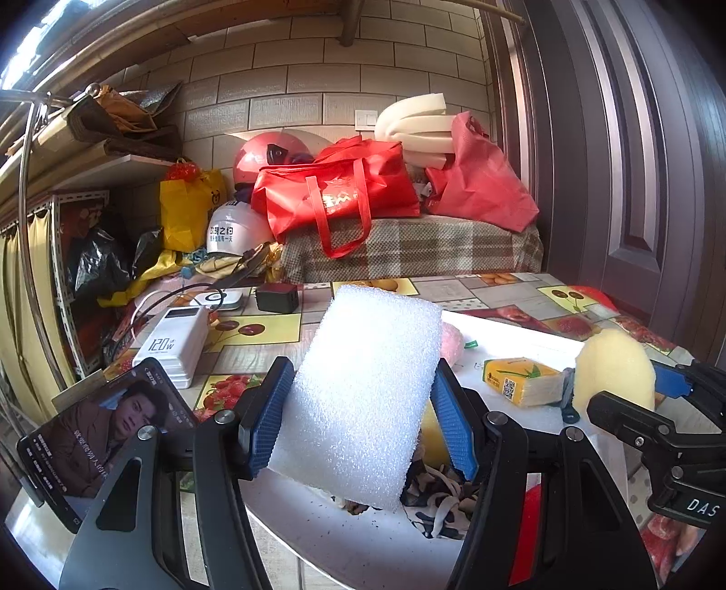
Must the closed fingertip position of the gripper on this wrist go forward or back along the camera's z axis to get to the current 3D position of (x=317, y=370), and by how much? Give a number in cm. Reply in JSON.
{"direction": "back", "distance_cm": 2.7}

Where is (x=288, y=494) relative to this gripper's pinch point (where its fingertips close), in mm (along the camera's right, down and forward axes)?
(-46, 94, 15)

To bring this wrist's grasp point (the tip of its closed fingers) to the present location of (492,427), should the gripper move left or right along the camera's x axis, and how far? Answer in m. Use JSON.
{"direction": "right", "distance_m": 0.040}

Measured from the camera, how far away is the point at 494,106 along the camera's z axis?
2.657 feet

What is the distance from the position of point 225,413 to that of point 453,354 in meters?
0.234

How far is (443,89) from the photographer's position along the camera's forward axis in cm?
84.3

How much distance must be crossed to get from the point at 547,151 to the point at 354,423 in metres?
0.926

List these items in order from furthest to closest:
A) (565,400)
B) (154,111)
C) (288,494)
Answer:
(154,111)
(565,400)
(288,494)

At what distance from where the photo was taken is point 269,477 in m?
0.158

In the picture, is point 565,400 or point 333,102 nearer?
point 565,400

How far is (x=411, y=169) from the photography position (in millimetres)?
800

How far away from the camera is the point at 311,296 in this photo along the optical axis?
50.0cm

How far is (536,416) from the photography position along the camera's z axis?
7.03 inches

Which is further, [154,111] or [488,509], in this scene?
[154,111]

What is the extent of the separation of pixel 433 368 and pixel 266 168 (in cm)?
67.7

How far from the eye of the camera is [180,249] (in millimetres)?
700

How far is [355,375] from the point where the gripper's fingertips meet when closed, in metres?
0.029

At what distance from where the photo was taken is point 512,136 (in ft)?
2.417

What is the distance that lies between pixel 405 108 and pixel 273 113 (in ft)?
1.616

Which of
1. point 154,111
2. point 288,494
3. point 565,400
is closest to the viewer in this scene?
point 288,494

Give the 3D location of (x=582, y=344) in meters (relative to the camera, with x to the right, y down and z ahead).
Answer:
(0.254, 0.053, 0.239)

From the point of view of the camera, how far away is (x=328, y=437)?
0.091 metres

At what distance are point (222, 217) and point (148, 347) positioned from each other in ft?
1.853

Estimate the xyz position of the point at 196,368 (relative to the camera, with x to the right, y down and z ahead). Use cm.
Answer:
(-19.3, 8.4, 28.3)

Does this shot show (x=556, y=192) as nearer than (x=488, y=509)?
No

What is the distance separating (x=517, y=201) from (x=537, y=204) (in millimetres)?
194

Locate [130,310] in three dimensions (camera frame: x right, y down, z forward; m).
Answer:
(-0.750, 0.043, 0.690)
